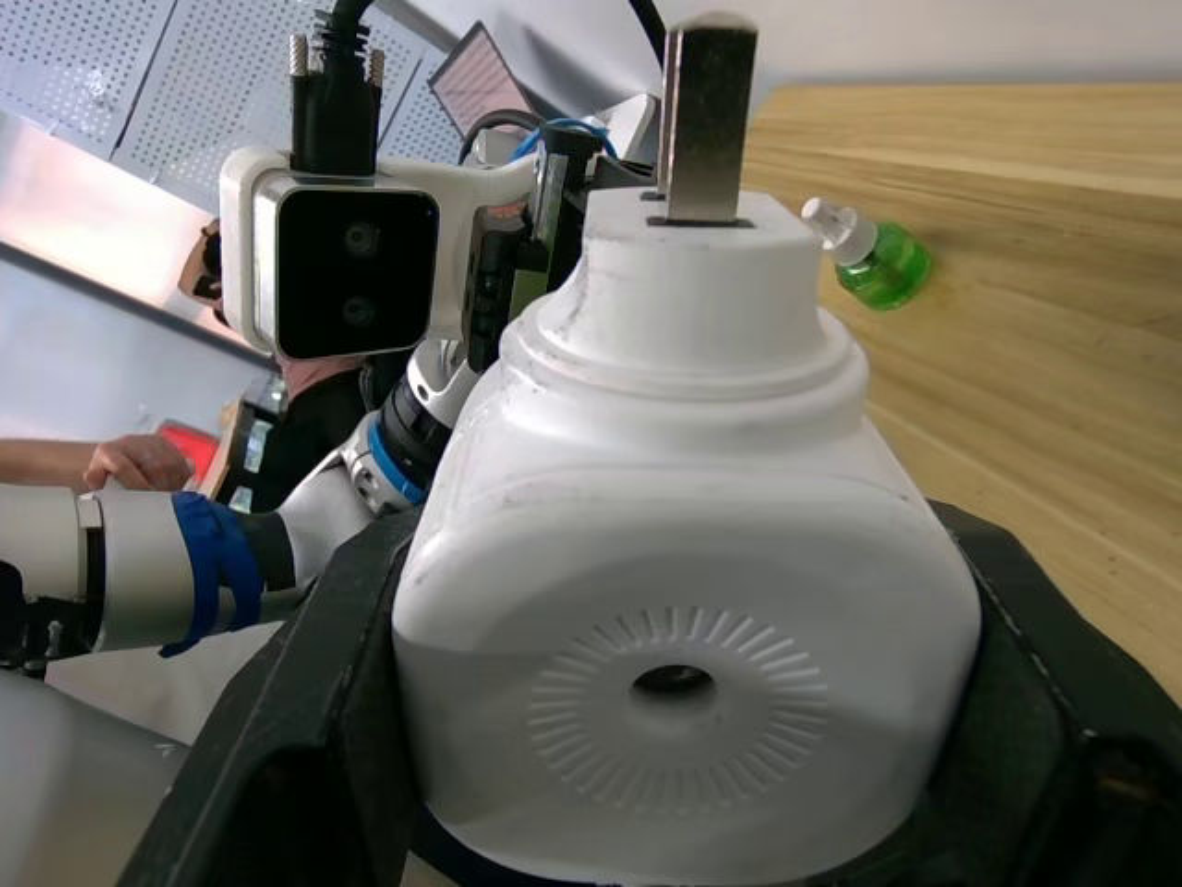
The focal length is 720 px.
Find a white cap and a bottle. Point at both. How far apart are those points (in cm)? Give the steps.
White cap: at (846, 231), depth ≈ 38.0 cm
Bottle: at (883, 267), depth ≈ 39.2 cm
Offset across the image ≈ 2.9 cm
Depth offset = 39.2 − 38.0 = 1.2 cm
Straight-line distance = √(offset across the image² + depth offset²) = √(2.9² + 1.2²) = 3.1 cm
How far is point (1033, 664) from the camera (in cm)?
6.1
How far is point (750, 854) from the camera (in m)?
0.079
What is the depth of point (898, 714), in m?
0.070
